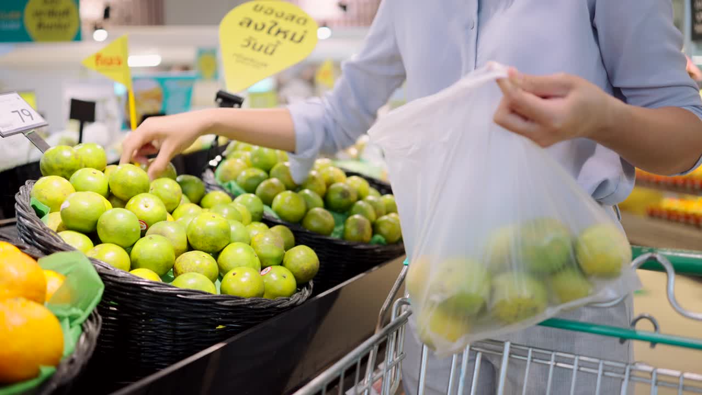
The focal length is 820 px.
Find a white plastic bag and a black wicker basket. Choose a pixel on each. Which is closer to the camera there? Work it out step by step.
White plastic bag: at (491, 221), depth ≈ 93.8 cm
Black wicker basket: at (154, 309), depth ≈ 114.3 cm
Compare the depths: 93.8 < 114.3
Closer: white plastic bag
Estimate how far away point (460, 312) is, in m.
0.93
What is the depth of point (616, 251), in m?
0.93
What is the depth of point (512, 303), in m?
0.92
